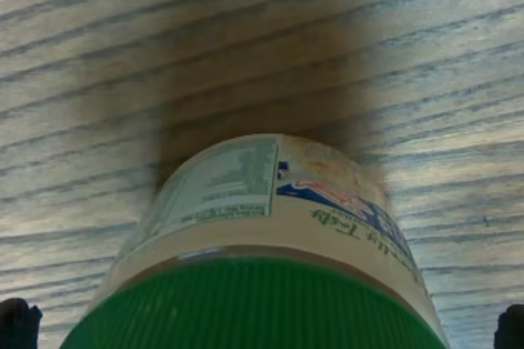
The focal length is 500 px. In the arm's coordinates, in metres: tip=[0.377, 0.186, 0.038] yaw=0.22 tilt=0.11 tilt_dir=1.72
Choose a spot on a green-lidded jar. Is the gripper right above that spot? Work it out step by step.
Green-lidded jar: at (262, 323)
Going straight down, the gripper lands at: (279, 223)
Offset right in the image ~ -0.002 m
Offset up in the image ~ 0.022 m (measured in the arm's xy plane; from this camera angle, the point appears below the landing spot)
Image right, in the arm's axes = (cos(yaw), sin(yaw)) = (cos(0.22), sin(0.22)) = (0.976, 0.218)
Image up, in the arm's axes = (-sin(yaw), cos(yaw)) = (-0.218, 0.976)
Move = offset right * image right + offset up * image up = -0.002 * (0.976, 0.218) + 0.022 * (-0.218, 0.976) = (-0.007, 0.021) m
Goal = tip + move = (0.377, 0.186) + (-0.007, 0.021) = (0.370, 0.207) m
Length of the move = sqrt((-0.007)**2 + 0.021**2) = 0.022 m
Lined up (within 0.02 m)? 0.022 >= 0.02, so no
